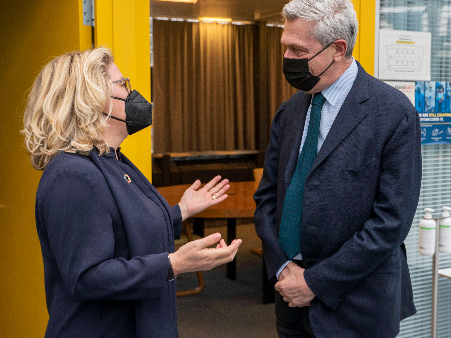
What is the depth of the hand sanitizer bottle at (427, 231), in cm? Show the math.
Edges: (428, 208), (426, 255)
Physical size: about 22.8 cm
Size in pixels = sqrt((428 - 426)^2 + (255 - 208)^2) = 47 px
Focal length: about 470 px
Distance from the camera = focal length * physical size / size in pixels = 470 * 22.8 / 47 = 228.0 cm
